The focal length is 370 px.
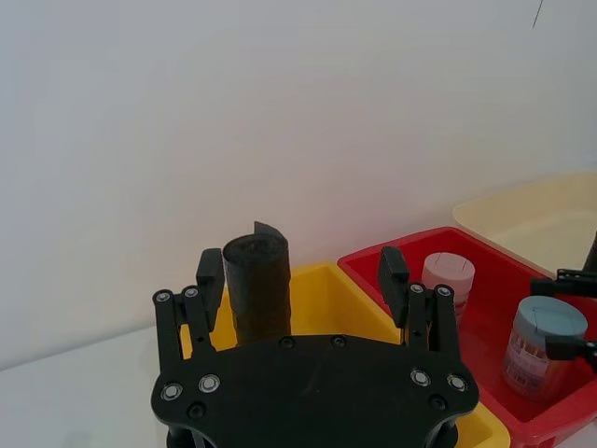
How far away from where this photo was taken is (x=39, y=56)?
298 mm

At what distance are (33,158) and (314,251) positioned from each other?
32.2cm

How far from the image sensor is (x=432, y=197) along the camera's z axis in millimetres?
546

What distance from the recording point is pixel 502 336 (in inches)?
16.84

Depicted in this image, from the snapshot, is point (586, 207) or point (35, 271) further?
point (586, 207)

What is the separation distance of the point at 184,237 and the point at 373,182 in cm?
25.1

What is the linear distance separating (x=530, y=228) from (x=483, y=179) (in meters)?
0.149

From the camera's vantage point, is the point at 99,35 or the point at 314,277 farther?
the point at 314,277

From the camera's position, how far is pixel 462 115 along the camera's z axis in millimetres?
504

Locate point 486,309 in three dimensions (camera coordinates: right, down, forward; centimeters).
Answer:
(24.3, 10.8, 46.9)

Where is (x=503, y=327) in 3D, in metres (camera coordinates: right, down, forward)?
(0.250, 0.123, 0.443)

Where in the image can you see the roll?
[259, 290]

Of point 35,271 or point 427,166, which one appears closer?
point 35,271

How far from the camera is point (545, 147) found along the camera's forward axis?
0.609 m

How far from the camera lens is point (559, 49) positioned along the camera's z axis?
52.5cm

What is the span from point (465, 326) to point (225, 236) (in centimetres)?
30.8

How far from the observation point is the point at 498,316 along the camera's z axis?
45.5 centimetres

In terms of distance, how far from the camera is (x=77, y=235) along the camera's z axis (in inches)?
14.39
